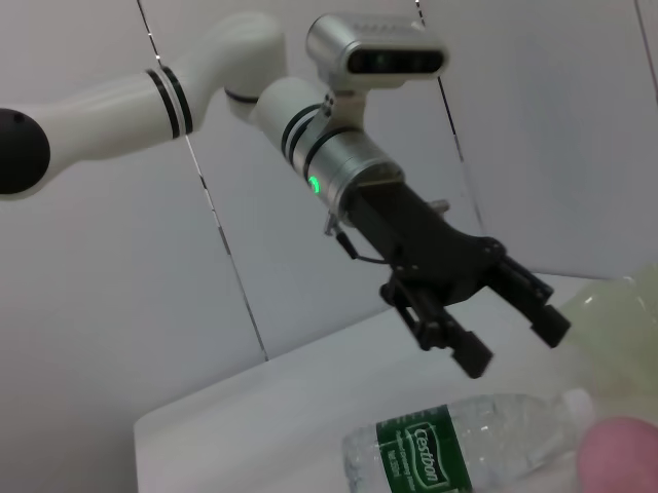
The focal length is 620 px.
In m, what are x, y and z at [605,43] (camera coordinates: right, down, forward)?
(0.286, -0.218, 0.669)

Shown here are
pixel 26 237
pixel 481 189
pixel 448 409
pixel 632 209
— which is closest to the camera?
pixel 448 409

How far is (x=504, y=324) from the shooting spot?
764 mm

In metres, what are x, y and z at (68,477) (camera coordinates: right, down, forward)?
(-0.369, 0.316, 0.866)

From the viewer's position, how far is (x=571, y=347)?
1.809ft

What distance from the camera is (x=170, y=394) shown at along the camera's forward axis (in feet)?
2.950

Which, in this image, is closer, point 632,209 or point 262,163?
point 632,209

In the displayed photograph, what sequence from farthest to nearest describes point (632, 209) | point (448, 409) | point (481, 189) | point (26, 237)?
point (481, 189) → point (26, 237) → point (632, 209) → point (448, 409)

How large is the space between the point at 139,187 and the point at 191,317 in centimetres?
20.0

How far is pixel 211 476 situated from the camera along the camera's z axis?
24.35 inches

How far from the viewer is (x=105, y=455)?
88.0 centimetres

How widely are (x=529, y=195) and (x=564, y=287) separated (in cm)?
14.0

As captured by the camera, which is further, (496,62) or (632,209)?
(496,62)

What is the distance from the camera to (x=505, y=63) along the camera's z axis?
2.727 ft

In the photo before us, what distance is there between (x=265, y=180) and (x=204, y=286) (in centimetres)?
18.0

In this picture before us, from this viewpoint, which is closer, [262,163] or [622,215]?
[622,215]

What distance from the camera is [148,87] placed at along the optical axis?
1.591 ft

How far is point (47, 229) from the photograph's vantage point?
0.840 meters

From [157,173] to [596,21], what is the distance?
58.4 cm

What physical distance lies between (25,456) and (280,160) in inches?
21.17

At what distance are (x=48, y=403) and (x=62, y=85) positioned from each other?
428mm

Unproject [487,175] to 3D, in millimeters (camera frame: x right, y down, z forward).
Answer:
(234, -112, 960)

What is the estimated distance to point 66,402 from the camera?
0.859 m
